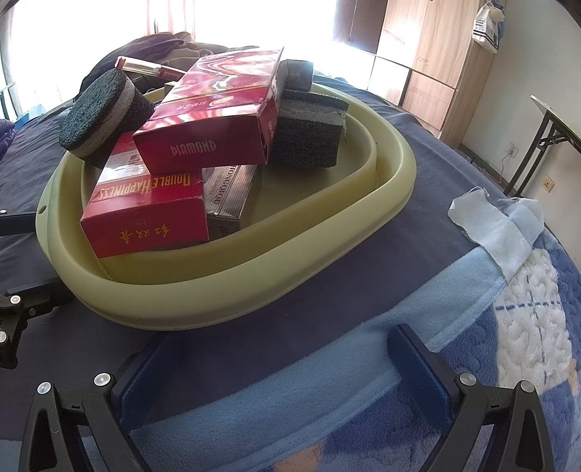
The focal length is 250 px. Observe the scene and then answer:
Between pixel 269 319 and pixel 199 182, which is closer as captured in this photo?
pixel 199 182

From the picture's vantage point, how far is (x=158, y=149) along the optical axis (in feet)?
0.26

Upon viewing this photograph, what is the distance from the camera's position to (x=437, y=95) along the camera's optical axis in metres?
0.99

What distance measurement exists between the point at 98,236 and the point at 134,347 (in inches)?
2.31

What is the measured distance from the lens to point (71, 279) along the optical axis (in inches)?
2.74

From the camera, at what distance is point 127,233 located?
0.08 meters

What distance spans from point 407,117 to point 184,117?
1.075 ft

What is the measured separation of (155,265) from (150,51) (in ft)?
1.61

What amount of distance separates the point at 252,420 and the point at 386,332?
0.07m

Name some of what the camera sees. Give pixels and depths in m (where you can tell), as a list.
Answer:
- round dark sponge [101, 113]
- red Diamond box [210, 113]: 0.077 m
- white cloth [493, 230]
- wardrobe [436, 40]
- red Double Happiness box [149, 206]: 0.078 m
- grey box [230, 198]

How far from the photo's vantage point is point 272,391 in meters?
0.09

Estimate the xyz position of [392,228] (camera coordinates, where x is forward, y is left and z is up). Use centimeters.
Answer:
(15.9, -6.9, 0.5)

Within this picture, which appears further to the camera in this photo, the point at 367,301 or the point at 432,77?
the point at 432,77

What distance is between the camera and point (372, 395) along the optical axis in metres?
0.09

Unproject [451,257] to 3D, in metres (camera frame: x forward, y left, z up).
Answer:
(0.150, -0.114, -0.014)

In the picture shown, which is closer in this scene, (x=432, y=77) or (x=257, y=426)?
(x=257, y=426)

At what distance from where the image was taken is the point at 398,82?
3.739 ft

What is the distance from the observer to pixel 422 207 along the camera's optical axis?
177mm
